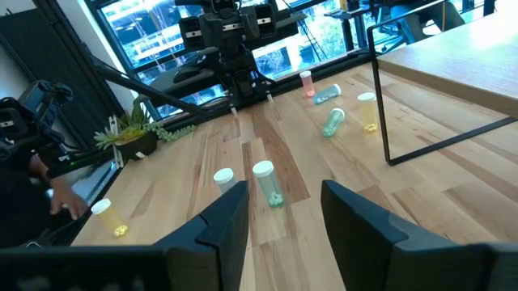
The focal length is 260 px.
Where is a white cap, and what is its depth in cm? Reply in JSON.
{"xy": [263, 168], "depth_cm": 33.3}
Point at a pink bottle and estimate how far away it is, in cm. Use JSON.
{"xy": [304, 75], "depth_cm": 65.2}
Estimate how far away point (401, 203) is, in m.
0.293
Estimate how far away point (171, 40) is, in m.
3.320
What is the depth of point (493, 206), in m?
0.254
